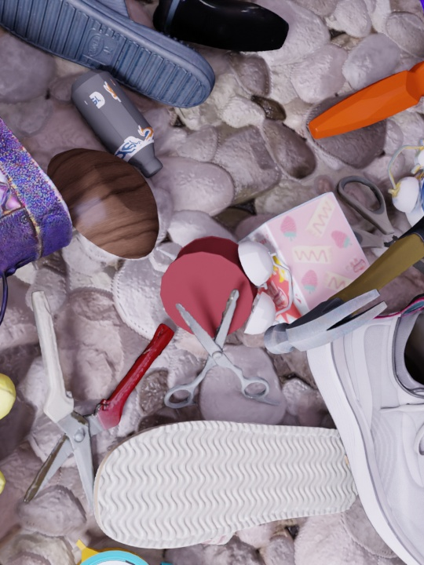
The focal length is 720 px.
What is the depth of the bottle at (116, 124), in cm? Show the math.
Edge pixels: (80, 75), (156, 173)
True size parallel to the image plane ≈ 11.7 cm
Size in the image = sqrt((156 - 80)^2 + (173 - 75)^2) = 124 px
Distance from the camera = focal length * true size / size in the image = 720 * 11.7 / 124 = 67.9 cm
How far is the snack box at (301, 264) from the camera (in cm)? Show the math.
Edge pixels: (263, 290), (359, 242)
True size parallel to the image plane ≈ 10.1 cm
Size in the image = sqrt((359 - 263)^2 + (290 - 242)^2) = 107 px
Distance from the camera = focal length * true size / size in the image = 720 * 10.1 / 107 = 68.0 cm
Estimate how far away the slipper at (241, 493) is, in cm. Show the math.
Edge pixels: (93, 496), (348, 461)
True size parallel to the image plane ≈ 23.2 cm
Size in the image = sqrt((348 - 93)^2 + (496 - 461)^2) = 257 px
Distance from the camera = focal length * true size / size in the image = 720 * 23.2 / 257 = 65.0 cm
